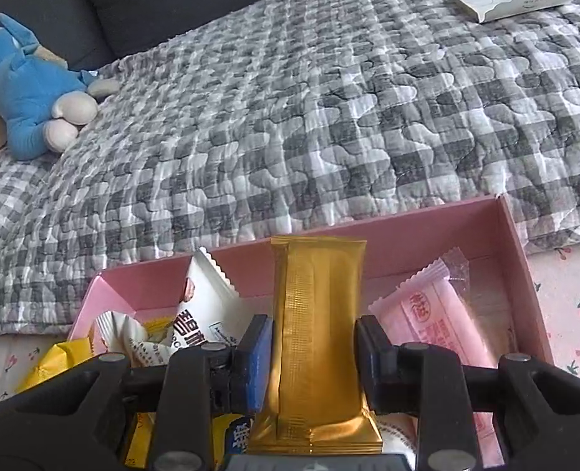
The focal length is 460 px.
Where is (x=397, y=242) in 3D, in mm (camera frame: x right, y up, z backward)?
(55, -4, -235)

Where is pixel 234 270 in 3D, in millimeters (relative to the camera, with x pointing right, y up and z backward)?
(-32, -20, -264)

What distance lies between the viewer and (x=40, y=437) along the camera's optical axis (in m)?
0.06

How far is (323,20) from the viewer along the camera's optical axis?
45.3 cm

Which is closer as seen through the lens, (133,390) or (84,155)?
(133,390)

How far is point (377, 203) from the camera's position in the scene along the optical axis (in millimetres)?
256

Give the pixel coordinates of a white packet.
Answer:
(202, 294)

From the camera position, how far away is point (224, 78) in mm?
442

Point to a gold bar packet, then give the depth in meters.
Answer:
[314, 331], 0.129 meters

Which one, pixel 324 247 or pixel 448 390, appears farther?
pixel 324 247

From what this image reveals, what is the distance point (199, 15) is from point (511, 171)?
58.3 cm

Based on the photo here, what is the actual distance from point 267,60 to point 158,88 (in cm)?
15.8

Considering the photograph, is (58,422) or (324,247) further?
(324,247)

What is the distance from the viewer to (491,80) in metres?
0.25

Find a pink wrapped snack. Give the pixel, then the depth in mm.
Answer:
(435,326), 169 mm

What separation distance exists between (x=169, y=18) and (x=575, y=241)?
661mm

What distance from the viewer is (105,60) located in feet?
2.42

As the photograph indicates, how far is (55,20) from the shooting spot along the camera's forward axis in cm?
70.3

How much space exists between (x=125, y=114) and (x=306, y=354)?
1.521 ft

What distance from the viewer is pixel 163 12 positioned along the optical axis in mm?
657
